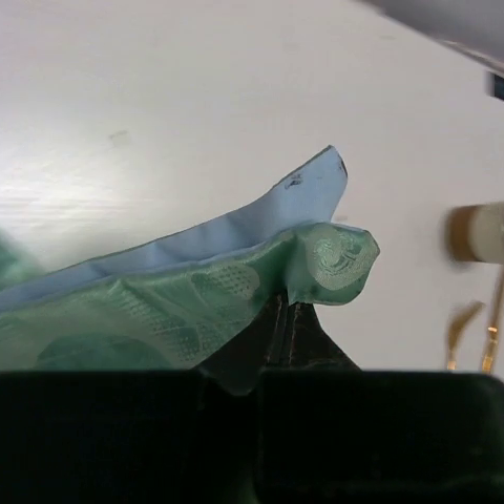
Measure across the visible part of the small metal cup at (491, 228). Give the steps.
Actual size ≈ 6.7 cm
Endpoints: (491, 203), (491, 263)
Size in pixels = 263 − 203 = 60 px
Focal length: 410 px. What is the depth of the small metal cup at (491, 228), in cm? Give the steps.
Distance from the camera = focal length × actual size / size in pixels = 410 × 6.7 / 60 = 45.8 cm
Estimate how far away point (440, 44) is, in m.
0.499
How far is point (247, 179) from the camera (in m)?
0.338
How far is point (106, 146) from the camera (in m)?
0.274
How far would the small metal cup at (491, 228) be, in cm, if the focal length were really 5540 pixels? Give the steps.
Distance from the camera = focal length × actual size / size in pixels = 5540 × 6.7 / 60 = 618.6 cm
